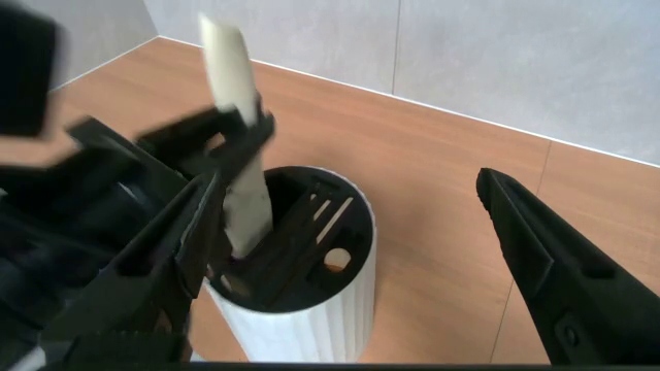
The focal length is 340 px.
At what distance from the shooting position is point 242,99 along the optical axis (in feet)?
0.818

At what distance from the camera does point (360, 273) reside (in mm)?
274

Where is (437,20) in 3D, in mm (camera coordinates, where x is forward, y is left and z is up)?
(555, -181, 274)

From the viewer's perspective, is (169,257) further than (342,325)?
No

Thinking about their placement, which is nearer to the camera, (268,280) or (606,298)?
(606,298)

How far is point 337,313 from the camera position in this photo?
0.273 m

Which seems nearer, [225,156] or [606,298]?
[606,298]

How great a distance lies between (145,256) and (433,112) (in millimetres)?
656

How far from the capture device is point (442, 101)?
2.129 feet

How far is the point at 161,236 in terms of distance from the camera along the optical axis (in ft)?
0.316

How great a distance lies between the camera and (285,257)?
0.279 metres

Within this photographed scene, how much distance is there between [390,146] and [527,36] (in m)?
0.276

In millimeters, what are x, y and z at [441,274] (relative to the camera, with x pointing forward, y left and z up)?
(454, -153, -121)

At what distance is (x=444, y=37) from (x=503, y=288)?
0.407 meters

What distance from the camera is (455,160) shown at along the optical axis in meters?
0.607

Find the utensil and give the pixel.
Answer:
(248, 208)

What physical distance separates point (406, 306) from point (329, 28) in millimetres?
542

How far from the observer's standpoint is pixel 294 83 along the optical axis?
78.8 centimetres
